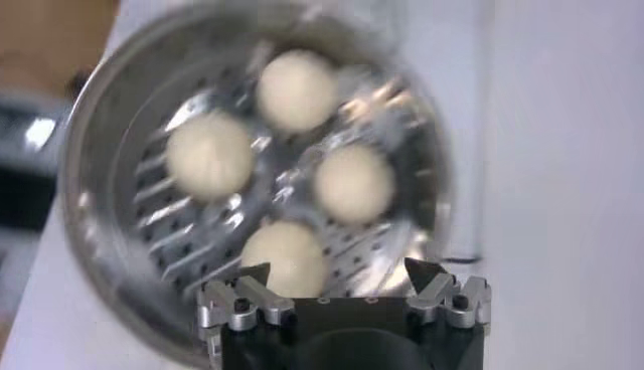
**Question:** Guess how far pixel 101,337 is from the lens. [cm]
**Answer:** Roughly 38.9 cm.

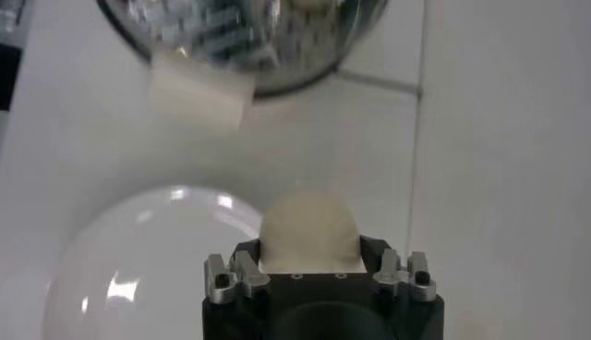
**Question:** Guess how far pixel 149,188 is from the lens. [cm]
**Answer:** Roughly 41.9 cm.

